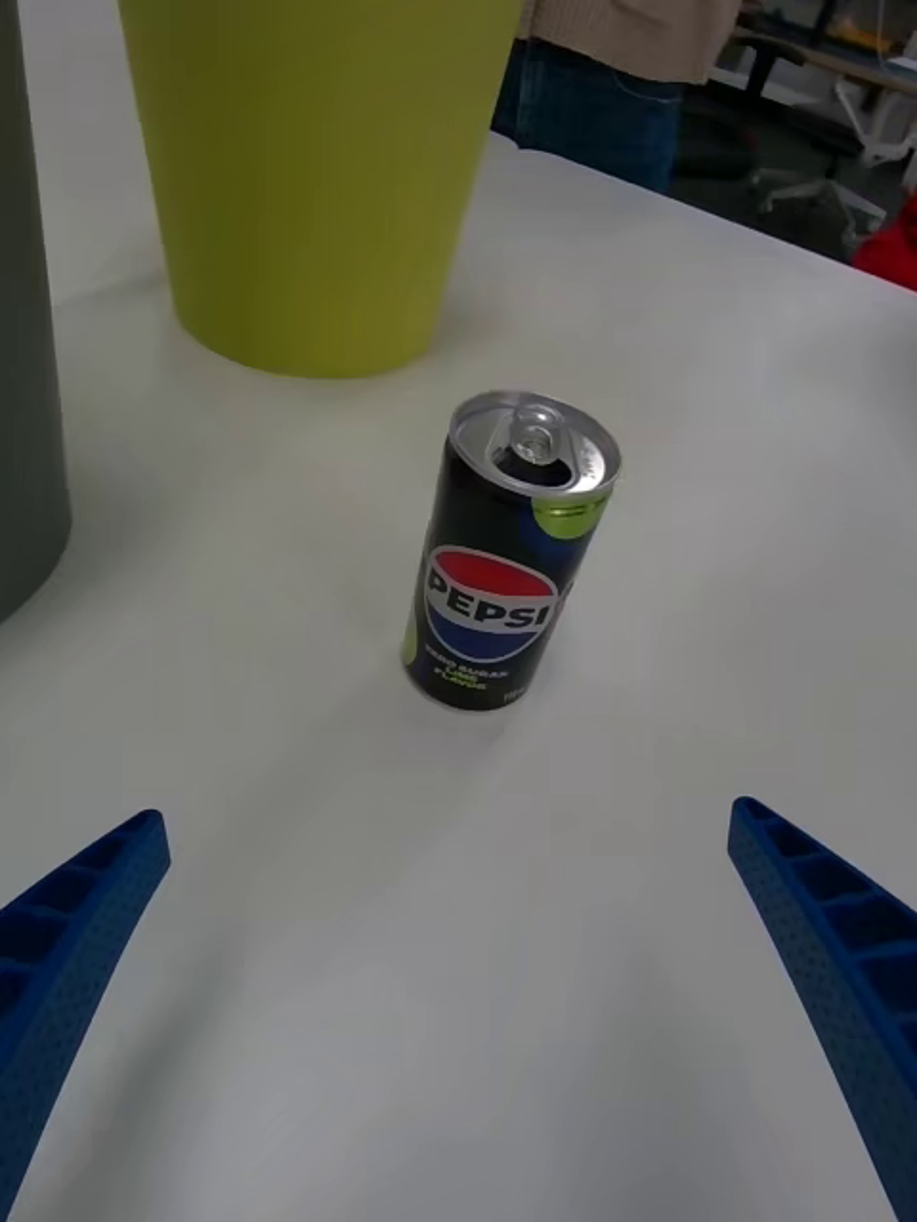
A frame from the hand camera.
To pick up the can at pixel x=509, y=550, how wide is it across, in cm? 4.9 cm.
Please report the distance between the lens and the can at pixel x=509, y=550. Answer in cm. 21.9 cm.
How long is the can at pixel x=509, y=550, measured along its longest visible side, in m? 0.112 m.
